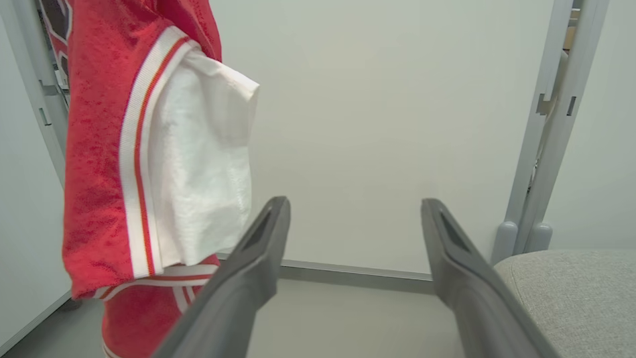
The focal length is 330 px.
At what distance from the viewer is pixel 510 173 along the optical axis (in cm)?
63.3

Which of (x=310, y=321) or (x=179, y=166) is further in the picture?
(x=310, y=321)

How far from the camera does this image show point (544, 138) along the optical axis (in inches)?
23.59

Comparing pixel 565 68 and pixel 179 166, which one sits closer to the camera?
pixel 179 166

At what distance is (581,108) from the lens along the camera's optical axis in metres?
0.560

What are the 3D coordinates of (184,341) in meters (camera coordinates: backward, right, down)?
(-0.064, -0.026, 0.032)

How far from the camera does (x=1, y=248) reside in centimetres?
62.6

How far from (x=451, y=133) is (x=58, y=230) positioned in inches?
34.01

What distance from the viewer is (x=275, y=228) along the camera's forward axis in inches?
3.79

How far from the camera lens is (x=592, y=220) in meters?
0.622

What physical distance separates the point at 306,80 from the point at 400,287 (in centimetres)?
57.1

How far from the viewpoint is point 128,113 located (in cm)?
18.8

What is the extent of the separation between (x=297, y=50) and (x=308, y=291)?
1.909 ft

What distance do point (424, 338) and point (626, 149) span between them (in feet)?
1.815

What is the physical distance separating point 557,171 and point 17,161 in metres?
1.056

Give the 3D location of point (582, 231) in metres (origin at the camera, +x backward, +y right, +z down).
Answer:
(-0.637, 0.564, 0.110)

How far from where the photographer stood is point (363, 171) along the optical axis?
0.708m

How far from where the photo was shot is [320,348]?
68.5 cm

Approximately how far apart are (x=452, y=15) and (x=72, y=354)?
3.376 ft

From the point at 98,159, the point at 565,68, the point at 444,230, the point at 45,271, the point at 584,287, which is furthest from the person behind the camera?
the point at 45,271

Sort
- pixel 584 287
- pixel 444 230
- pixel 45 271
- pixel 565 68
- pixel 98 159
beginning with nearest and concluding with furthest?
pixel 444 230 → pixel 98 159 → pixel 584 287 → pixel 565 68 → pixel 45 271

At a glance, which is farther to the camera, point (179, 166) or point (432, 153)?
point (432, 153)

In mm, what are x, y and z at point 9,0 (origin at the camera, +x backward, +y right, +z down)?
(-634, -566, -328)
